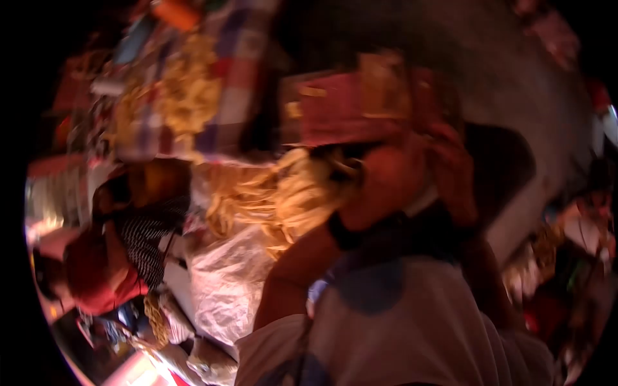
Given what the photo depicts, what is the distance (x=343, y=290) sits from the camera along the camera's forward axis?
259 millimetres

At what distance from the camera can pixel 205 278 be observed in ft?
2.310

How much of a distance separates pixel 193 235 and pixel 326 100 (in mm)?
846

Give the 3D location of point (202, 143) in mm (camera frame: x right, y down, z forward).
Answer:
(-248, -126, 321)

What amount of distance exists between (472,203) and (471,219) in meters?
0.024

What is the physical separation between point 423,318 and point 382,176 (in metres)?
0.184

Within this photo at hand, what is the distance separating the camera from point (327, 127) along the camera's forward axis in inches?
14.23

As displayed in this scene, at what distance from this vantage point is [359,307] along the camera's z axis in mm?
221

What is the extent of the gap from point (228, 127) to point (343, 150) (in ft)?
0.823

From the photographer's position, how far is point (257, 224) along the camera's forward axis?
2.231 ft

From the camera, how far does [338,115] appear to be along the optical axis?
0.353 metres

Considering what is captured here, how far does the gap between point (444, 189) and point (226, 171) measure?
69.2 centimetres

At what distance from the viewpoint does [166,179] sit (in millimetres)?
746

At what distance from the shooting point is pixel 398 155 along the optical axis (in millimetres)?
240

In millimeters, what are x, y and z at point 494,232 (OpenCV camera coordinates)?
(297, 45, 256)

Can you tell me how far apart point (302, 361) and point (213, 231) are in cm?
68.2

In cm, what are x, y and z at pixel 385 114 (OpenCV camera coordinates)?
(10.8, -17.4, 33.2)

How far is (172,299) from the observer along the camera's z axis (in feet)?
3.568
